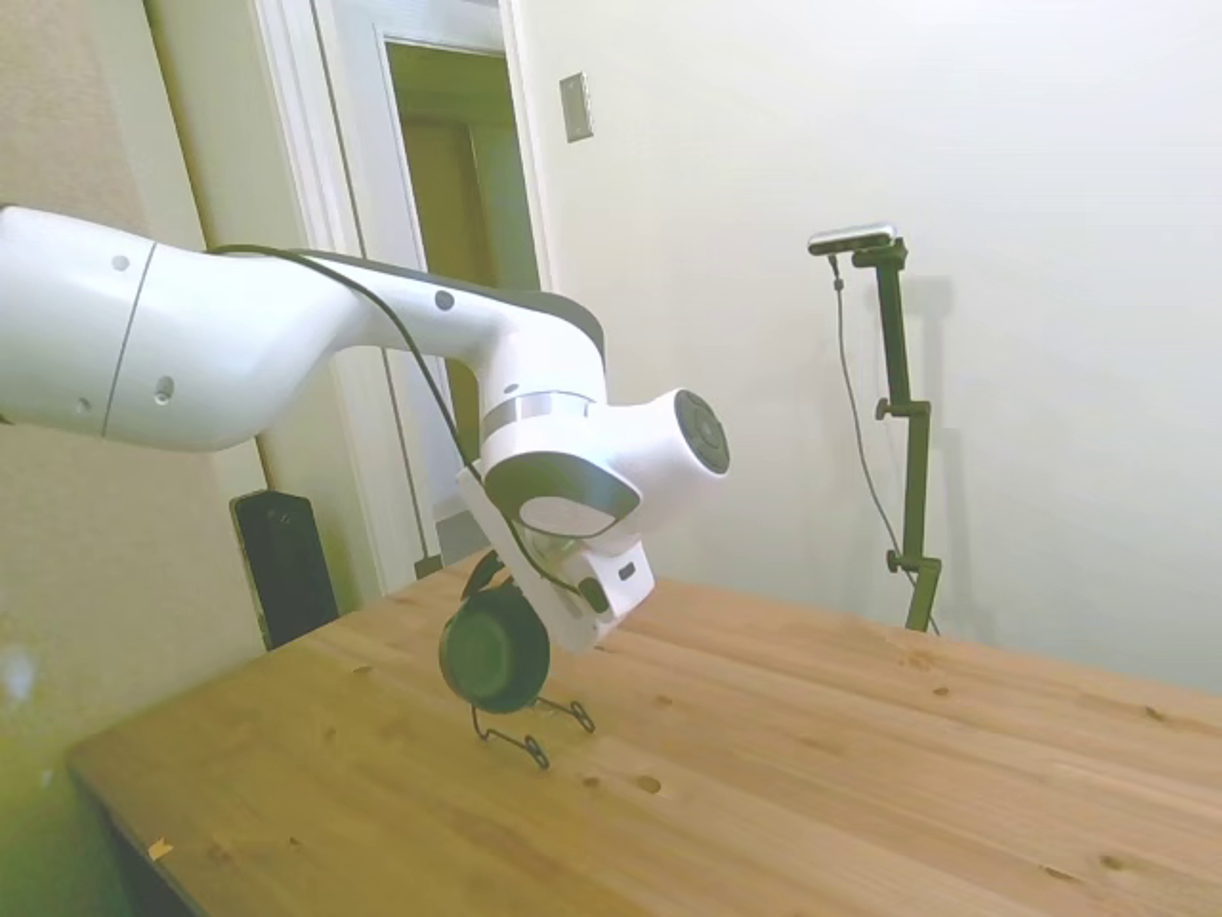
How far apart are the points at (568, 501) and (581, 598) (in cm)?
15.6
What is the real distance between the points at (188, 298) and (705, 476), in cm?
33.3
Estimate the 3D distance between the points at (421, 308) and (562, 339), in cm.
10.0
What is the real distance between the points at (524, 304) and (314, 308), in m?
0.159
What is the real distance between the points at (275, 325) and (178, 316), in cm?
4.8
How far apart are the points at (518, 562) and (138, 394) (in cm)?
36.5
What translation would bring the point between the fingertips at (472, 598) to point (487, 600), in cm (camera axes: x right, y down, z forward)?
2.1, -0.4, -3.2
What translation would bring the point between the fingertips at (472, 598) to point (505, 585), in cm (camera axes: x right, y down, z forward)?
4.0, -2.3, -5.4
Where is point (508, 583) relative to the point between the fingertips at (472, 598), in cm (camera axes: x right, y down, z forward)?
4.5, -2.5, -5.8
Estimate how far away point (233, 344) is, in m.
0.390
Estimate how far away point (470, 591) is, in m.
0.746
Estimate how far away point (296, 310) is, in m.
0.425
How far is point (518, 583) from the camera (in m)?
0.701
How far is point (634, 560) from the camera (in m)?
0.645
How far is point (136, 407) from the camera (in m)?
0.377
